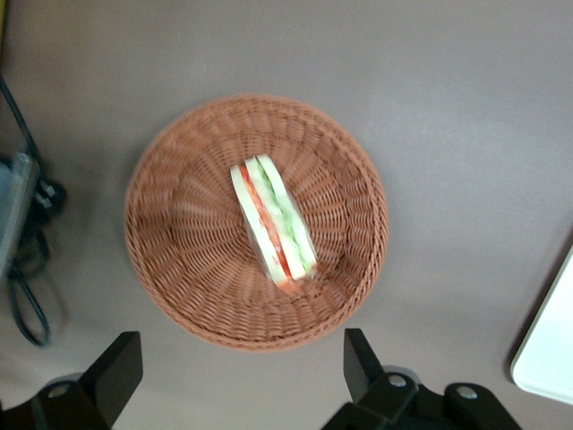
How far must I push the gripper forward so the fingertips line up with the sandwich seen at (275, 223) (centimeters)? 18.2
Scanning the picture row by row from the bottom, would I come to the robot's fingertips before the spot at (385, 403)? No.
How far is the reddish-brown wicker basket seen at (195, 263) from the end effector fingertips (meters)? 0.293
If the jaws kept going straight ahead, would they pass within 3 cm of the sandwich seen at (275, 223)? Yes.
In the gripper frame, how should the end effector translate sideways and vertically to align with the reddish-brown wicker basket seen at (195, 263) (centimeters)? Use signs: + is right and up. (-10.4, -4.9)
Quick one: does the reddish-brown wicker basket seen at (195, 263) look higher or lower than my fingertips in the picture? Higher.
